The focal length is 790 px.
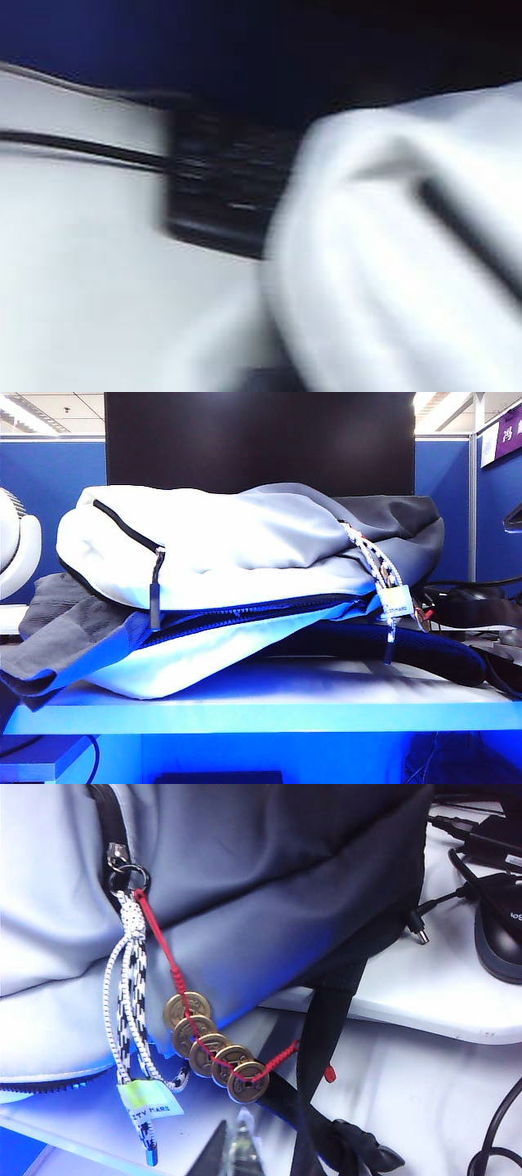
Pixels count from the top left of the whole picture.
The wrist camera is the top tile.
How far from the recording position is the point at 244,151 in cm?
59.0

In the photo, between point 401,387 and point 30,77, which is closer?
point 401,387

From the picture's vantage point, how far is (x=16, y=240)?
1.413 ft

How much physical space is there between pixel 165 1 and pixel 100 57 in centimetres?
7.0

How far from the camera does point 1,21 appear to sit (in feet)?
2.146

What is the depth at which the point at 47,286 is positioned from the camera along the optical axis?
15.75 inches

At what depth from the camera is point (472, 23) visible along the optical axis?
0.567 meters

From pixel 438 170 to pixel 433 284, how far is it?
3.8 centimetres

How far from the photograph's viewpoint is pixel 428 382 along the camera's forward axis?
231mm

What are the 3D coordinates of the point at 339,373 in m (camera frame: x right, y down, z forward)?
(0.024, 0.054, 0.239)

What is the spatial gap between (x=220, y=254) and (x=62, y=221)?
0.300 ft

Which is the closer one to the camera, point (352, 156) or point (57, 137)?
point (352, 156)

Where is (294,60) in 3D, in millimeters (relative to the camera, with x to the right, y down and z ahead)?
(29, -114, 686)

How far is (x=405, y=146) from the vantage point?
262 millimetres

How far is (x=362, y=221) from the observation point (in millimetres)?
255

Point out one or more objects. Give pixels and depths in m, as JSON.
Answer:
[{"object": "keyboard", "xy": [227, 176], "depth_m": 0.548}]

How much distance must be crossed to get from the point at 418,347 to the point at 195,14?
479 millimetres

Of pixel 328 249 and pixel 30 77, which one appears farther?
pixel 30 77
